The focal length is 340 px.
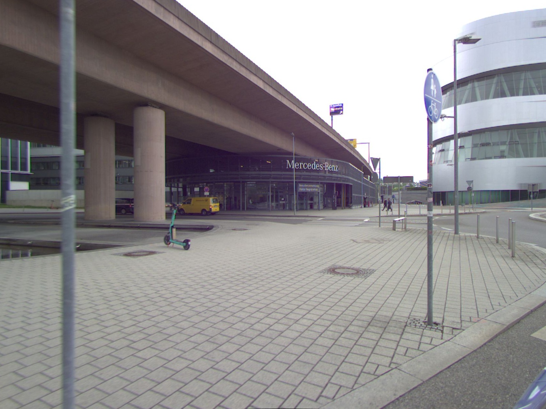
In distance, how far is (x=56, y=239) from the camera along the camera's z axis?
12003 millimetres

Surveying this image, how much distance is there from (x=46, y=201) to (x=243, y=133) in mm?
37824

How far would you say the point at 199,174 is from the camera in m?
45.8

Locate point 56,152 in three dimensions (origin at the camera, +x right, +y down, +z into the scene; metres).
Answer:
(-50.58, -11.66, 80.59)

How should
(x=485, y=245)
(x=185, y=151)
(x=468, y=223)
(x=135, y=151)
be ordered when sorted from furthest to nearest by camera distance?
1. (x=185, y=151)
2. (x=135, y=151)
3. (x=468, y=223)
4. (x=485, y=245)

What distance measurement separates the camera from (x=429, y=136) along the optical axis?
394 cm

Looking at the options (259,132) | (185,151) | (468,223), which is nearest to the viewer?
(468,223)

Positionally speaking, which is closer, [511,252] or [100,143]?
[511,252]

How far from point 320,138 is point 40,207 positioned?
138ft

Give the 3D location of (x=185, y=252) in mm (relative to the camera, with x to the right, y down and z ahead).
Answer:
(-2218, 1181, 8710)

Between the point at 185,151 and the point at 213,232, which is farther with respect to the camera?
the point at 185,151

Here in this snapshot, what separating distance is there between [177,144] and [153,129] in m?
25.3

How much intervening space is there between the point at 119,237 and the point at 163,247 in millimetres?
3530

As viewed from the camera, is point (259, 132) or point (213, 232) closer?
point (213, 232)

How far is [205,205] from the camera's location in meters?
36.7

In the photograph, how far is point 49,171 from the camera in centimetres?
7976

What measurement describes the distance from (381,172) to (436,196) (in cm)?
1501

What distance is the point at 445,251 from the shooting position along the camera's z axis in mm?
9383

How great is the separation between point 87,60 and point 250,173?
42616 mm

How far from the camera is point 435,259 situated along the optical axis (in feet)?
26.6

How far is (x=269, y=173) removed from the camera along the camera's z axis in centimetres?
4442

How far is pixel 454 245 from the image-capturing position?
987 cm

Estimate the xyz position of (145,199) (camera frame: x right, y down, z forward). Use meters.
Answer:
(-8.30, -0.32, 22.30)
